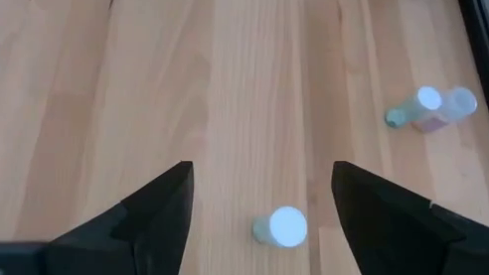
Q1. Which way is the small bottle at (458, 108) from the gripper, left or right?
A1. Right, no doubt.

Q2. Along the line the hand is pointing, how far ahead of the fingertips does the round whitish cap at (287, 222) lie? A rough figure will do.
A2. Something like 8 cm.

Q3. Compute the distance along the gripper's forward axis from the finger tips to the small bottle at (458, 108). A rough figure will do.
A3. 22 cm forward.

Q4. Which direction and how far sideways to align the fingertips with the round whitish cap at (287, 222)? A rough figure will do.
A4. About 3 cm right, I think.

